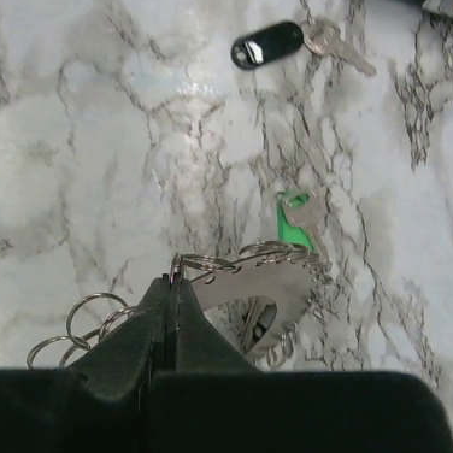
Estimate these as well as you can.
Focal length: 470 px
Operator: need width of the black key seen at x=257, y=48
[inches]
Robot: About 0.8 inches, judging by the image.
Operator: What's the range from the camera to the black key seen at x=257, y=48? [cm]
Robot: That's 29.8 centimetres.
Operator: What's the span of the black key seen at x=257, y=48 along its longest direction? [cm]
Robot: Looks like 4.9 centimetres.
